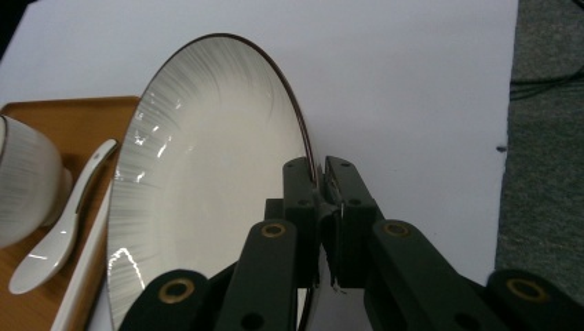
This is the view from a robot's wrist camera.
Prompt: Could you check which is nearer to the camera, the surface at (x=59, y=14) or the plate at (x=207, y=179)?
Response: The plate at (x=207, y=179).

Prompt: Could you check which is nearer to the camera, the surface at (x=568, y=203) or the surface at (x=68, y=283)?
Response: The surface at (x=68, y=283).

Prompt: Could you check which is nearer to the camera, the surface at (x=194, y=162) or the surface at (x=442, y=160)?
Response: The surface at (x=442, y=160).

Prompt: How far is the surface at (x=350, y=82) from me, looking through this camera?
Response: Approximately 17.6cm.

Prompt: Is the surface at (x=400, y=101) less than 11cm away from where the picture was taken? Write 1 for yes and 0 for no.
Response: 0

Prompt: How far is the plate at (x=207, y=179) to the surface at (x=568, y=203)?
Response: Approximately 94.8cm.

Prompt: Roughly how far is the surface at (x=442, y=160) from the surface at (x=194, y=162) in the actual scene?
Response: Approximately 15.1cm.

